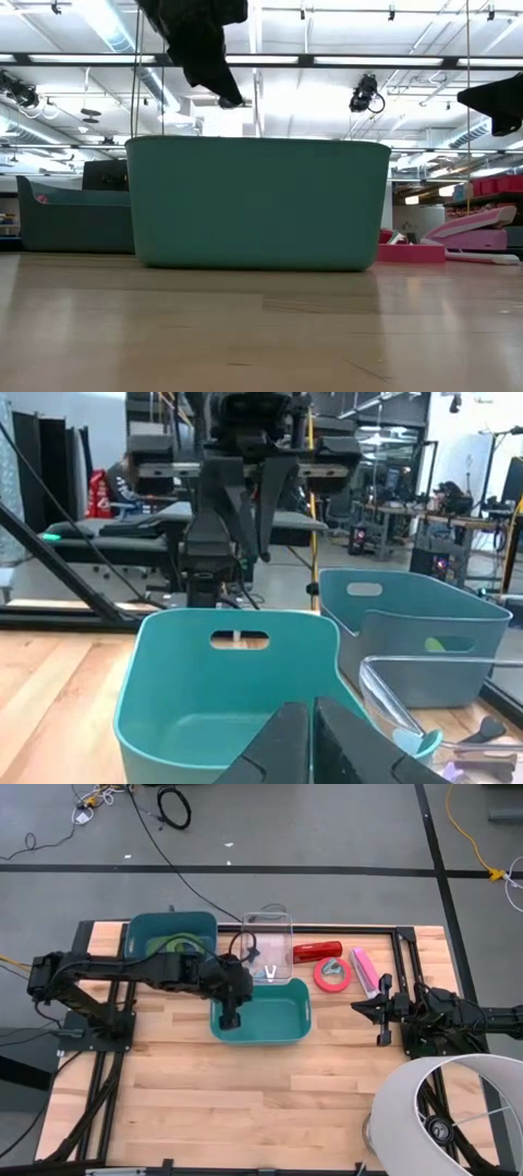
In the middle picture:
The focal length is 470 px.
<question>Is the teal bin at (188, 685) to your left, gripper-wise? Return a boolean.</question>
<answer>true</answer>
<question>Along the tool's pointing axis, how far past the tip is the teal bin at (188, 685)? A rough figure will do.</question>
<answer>about 34 cm</answer>
